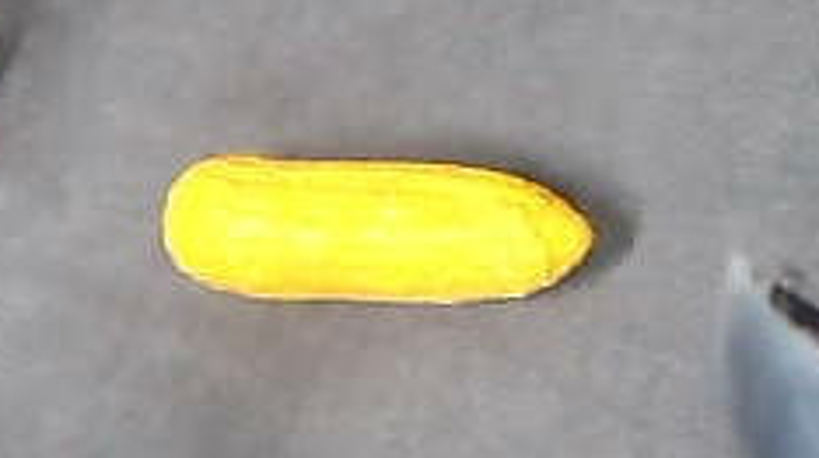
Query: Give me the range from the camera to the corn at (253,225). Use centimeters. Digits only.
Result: 47.2
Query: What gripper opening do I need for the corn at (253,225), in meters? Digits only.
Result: 0.039
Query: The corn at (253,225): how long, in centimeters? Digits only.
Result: 13.1
